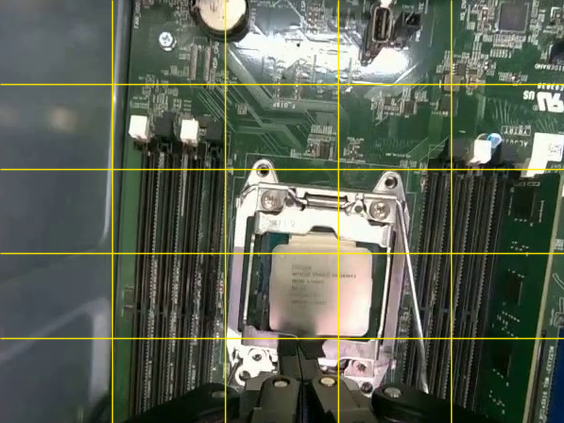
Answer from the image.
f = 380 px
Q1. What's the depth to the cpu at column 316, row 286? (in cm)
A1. It's roughly 16.1 centimetres from the lens.

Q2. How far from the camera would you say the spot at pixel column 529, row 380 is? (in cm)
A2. It's roughly 13.7 centimetres from the lens.

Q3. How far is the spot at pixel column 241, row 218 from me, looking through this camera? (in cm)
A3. Its depth is about 16.5 centimetres.

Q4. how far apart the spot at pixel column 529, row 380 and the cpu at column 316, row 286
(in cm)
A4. Roughly 8.5 centimetres in a straight line.

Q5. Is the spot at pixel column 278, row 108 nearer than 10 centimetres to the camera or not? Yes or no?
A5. No.

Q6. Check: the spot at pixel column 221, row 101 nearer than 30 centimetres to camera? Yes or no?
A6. Yes.

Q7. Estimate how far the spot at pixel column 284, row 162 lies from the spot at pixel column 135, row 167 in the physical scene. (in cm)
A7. About 6.6 centimetres, straight-line.

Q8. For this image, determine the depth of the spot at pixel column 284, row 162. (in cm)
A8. The spot at pixel column 284, row 162 sits about 16.6 centimetres away.

